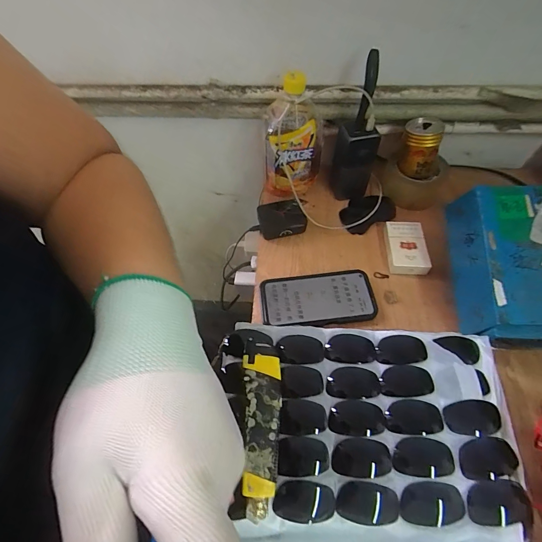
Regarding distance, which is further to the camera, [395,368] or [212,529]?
[395,368]

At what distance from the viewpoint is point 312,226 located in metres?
0.563

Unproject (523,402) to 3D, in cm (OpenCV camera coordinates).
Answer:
(32.3, 16.8, 43.2)

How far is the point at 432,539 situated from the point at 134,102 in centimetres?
69.0

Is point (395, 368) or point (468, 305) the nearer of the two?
point (395, 368)

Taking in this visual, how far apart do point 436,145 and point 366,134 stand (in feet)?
0.401

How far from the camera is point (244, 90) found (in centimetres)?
54.0

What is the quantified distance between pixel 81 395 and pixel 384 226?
1.723 ft

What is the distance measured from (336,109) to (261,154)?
0.160m

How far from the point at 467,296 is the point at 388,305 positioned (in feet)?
0.351

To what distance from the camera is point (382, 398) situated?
352 millimetres

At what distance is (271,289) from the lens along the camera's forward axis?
1.653ft

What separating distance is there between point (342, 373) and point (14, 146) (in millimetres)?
355

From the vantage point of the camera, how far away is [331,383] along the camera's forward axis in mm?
387

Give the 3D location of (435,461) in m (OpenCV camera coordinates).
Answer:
(0.166, 0.192, 0.341)

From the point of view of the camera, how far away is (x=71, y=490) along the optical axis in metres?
0.129

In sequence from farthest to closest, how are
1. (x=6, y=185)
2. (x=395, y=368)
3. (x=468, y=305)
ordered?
(x=468, y=305) > (x=395, y=368) > (x=6, y=185)

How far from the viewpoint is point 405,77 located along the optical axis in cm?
61.8

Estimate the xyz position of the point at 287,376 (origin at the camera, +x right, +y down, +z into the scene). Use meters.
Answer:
(0.018, 0.116, 0.374)

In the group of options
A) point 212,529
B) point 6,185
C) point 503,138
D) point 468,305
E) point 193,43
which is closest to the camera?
point 212,529

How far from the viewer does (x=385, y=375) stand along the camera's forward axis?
1.209 feet

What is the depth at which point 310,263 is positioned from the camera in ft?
1.778

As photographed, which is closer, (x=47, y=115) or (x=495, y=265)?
(x=47, y=115)
